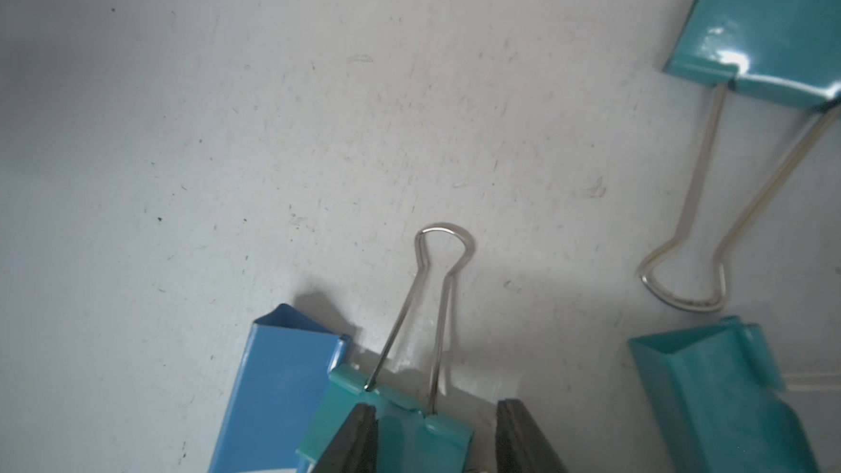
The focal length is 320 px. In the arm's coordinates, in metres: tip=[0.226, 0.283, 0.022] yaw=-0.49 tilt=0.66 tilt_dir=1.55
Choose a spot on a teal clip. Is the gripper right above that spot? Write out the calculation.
Teal clip: pixel (420, 442)
Spot straight below the gripper: (422, 407)
Error right in the picture: about 0.000 m
Error up in the picture: about -0.008 m
Picture right, in the arm's axes = (cos(yaw), sin(yaw)) = (cos(-0.49), sin(-0.49)) = (0.882, -0.471)
Picture up, in the arm's axes = (-sin(yaw), cos(yaw)) = (0.471, 0.882)
Move = error right * picture right + error up * picture up = 0.000 * (0.882, -0.471) + (-0.008) * (0.471, 0.882) = (-0.004, -0.007) m
Target = tip + move = (0.226, 0.283) + (-0.004, -0.007) = (0.222, 0.276) m
Length of the move = sqrt((-0.004)^2 + (-0.007)^2) = 0.008 m
Lined up (within 0.02 m)? 0.008 < 0.02, so yes
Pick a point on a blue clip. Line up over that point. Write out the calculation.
Blue clip: pixel (276, 396)
Spot straight below the gripper: (422, 407)
Error right in the picture: about -0.047 m
Error up in the picture: about 0.000 m
Picture right, in the arm's axes = (cos(yaw), sin(yaw)) = (cos(-0.49), sin(-0.49)) = (0.882, -0.471)
Picture up, in the arm's axes = (-sin(yaw), cos(yaw)) = (0.471, 0.882)
Move = error right * picture right + error up * picture up = -0.047 * (0.882, -0.471) + 0.000 * (0.471, 0.882) = (-0.041, 0.022) m
Target = tip + move = (0.226, 0.283) + (-0.041, 0.022) = (0.185, 0.305) m
Length of the move = sqrt((-0.041)^2 + 0.022^2) = 0.047 m
Already lined up (within 0.02 m)? 0.047 >= 0.02, so no
